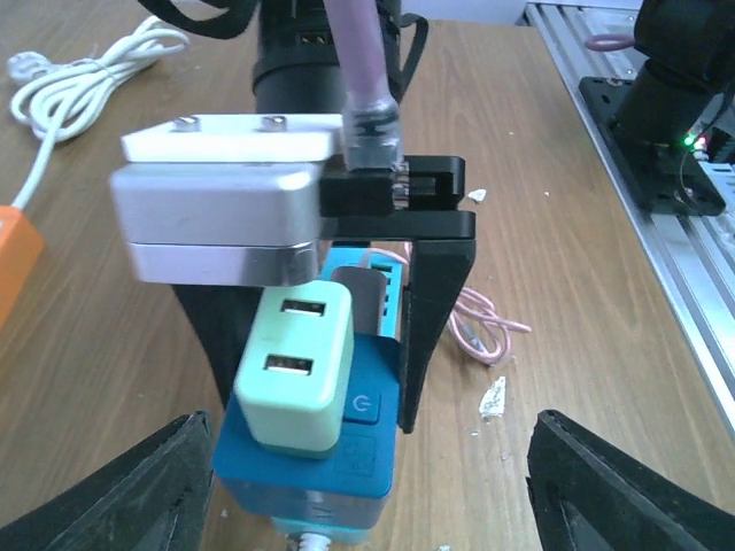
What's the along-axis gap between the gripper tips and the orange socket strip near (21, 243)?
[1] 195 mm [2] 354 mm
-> [1] 195 mm
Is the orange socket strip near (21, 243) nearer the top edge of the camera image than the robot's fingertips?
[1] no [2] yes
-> [2] yes
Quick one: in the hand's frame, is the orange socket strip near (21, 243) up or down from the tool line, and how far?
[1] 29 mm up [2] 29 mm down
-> [2] 29 mm down
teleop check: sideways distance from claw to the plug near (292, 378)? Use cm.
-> 2.0 cm left
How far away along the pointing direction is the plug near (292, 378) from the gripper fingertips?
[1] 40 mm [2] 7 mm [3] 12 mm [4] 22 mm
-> [4] 22 mm
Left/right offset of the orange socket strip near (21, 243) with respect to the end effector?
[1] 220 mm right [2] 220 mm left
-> [2] 220 mm left
